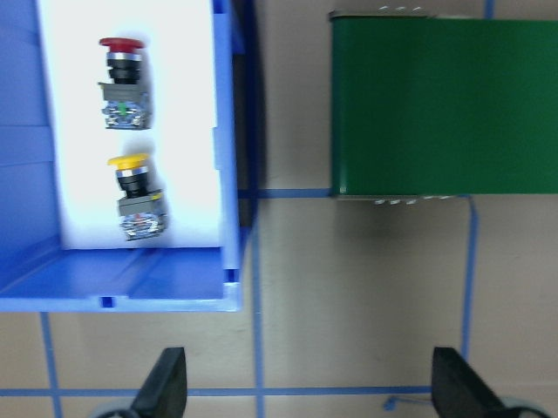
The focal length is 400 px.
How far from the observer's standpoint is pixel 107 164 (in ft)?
1.201

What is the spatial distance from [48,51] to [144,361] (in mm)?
343

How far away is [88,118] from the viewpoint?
1.264 feet

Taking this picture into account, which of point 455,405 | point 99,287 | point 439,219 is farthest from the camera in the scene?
point 439,219

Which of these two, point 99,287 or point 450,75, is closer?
point 99,287

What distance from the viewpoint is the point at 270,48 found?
0.404 metres

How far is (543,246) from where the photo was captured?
453 millimetres

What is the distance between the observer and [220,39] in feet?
0.876

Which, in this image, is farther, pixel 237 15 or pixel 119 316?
pixel 119 316

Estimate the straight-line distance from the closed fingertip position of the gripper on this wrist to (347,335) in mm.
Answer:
328

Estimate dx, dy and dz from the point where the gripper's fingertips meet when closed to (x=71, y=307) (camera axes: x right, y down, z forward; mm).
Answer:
(-174, 18, 151)

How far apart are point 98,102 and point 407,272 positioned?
367 mm

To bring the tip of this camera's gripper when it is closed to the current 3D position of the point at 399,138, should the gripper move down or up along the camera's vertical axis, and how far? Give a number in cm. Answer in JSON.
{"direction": "up", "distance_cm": 12.2}

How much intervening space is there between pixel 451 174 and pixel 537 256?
182mm

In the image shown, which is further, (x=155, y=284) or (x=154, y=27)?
(x=154, y=27)

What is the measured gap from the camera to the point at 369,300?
461mm

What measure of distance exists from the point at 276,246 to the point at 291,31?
223 mm

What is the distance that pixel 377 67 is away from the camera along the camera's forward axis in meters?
0.346

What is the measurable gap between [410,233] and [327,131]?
0.478 feet

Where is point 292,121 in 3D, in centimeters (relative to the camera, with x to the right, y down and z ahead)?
(1.2, -9.2, 41.8)

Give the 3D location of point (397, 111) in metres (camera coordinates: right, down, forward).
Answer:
(0.102, -0.087, 0.355)

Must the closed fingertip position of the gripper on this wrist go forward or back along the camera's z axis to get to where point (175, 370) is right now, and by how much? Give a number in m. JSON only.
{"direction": "back", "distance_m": 0.028}

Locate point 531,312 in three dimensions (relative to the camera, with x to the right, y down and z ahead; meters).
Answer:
(0.290, 0.118, 0.468)

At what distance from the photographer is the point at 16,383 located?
18.59 inches

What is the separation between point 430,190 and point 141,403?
1.044 feet

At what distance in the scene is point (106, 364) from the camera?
470 millimetres

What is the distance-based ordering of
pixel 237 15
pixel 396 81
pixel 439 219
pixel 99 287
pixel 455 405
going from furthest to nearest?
pixel 439 219, pixel 237 15, pixel 396 81, pixel 99 287, pixel 455 405
